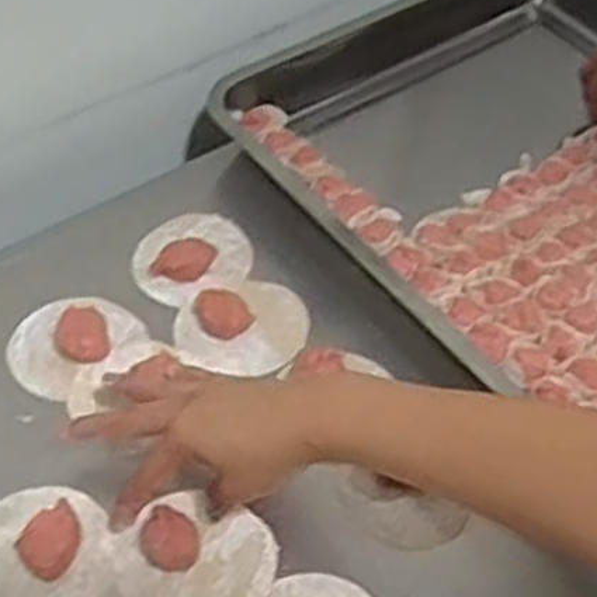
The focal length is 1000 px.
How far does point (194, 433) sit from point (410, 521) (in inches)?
5.54

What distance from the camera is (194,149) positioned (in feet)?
2.727

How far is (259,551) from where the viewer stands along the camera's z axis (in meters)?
0.574

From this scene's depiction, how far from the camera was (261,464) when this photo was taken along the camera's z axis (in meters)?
0.512

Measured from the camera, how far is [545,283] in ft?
2.190

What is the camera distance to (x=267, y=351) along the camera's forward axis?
666 mm

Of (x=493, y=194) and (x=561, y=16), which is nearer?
(x=493, y=194)

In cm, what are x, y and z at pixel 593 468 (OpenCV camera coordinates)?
(11.9, 6.9, 40.1)

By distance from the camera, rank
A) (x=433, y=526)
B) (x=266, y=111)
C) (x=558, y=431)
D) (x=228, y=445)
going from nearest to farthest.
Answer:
1. (x=558, y=431)
2. (x=228, y=445)
3. (x=433, y=526)
4. (x=266, y=111)

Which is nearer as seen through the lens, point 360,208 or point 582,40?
point 360,208

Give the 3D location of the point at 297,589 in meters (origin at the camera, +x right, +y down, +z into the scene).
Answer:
(0.000, 0.161, 0.560)

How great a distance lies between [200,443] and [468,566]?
167mm

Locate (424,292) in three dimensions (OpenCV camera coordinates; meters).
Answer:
(0.083, -0.004, 0.655)

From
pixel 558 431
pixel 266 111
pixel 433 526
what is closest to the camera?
pixel 558 431

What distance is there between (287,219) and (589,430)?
0.366 meters

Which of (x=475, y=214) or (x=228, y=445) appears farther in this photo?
(x=475, y=214)

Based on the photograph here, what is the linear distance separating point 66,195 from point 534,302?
41.6 centimetres

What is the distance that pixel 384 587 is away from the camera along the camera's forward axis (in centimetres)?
56.2

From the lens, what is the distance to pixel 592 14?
89.5cm

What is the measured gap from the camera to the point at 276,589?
0.560 meters

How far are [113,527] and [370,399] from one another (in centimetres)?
19.2

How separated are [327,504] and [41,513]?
0.164m

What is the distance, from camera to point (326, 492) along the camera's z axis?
23.51 inches
